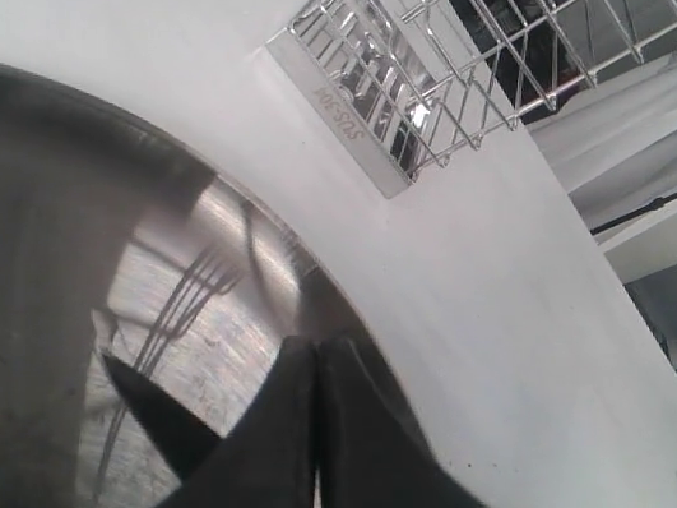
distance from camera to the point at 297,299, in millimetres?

211 millimetres.

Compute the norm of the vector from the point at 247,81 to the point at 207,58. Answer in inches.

1 inch.

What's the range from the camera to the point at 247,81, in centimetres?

26 centimetres.

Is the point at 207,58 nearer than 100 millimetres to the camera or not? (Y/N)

N.

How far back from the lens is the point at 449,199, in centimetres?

39 centimetres.

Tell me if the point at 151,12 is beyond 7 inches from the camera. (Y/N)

Y.

